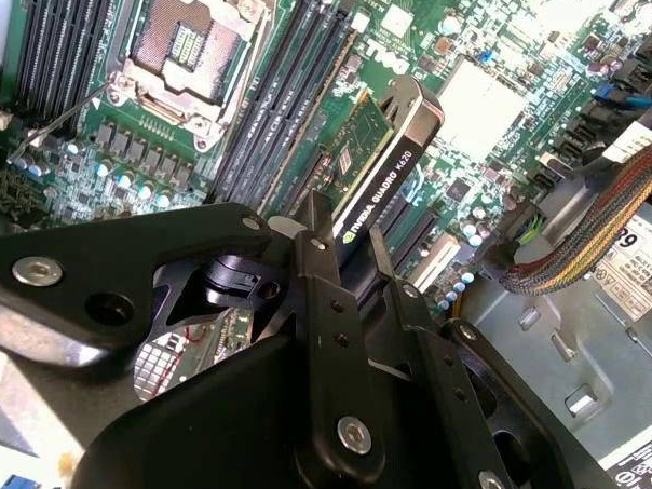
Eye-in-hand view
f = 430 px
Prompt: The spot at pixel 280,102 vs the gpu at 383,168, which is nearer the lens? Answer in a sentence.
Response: That would be the gpu at 383,168.

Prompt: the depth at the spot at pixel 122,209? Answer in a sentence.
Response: The spot at pixel 122,209 sits about 0.284 m away.

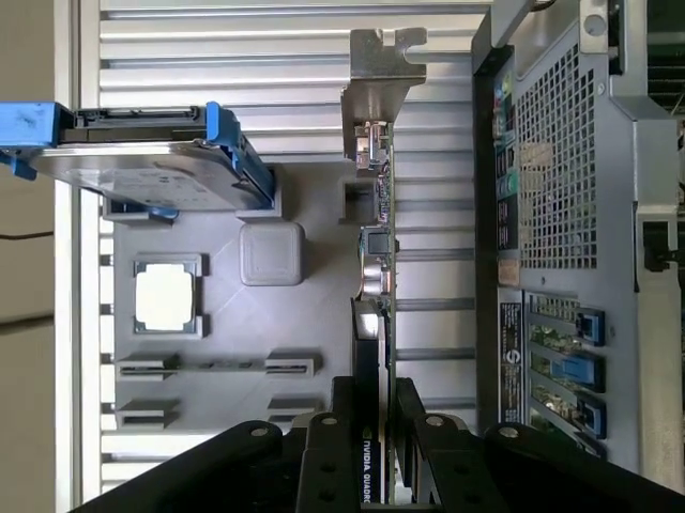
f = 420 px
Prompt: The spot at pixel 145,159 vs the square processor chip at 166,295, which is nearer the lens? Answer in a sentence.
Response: That would be the spot at pixel 145,159.

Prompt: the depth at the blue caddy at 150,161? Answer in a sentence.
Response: The blue caddy at 150,161 sits about 0.197 m away.

